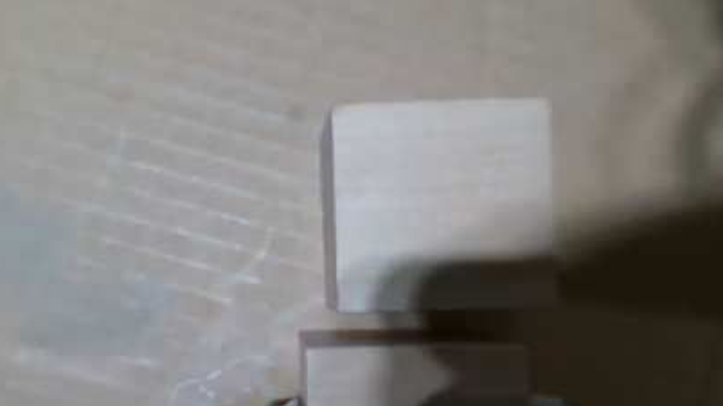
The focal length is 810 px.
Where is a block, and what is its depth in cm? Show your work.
Location: (436, 164)
Endpoints: (434, 103), (442, 310)
Span in the image = √((442 − 434)² + (310 − 103)²) = 207 px
True span ≈ 4.8 cm
Distance = focal length × true span ÷ span in the image = 810 × 4.8 ÷ 207 = 18.8 cm
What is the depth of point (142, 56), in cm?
24.3
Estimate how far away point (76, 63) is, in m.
0.243
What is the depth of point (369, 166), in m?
0.190
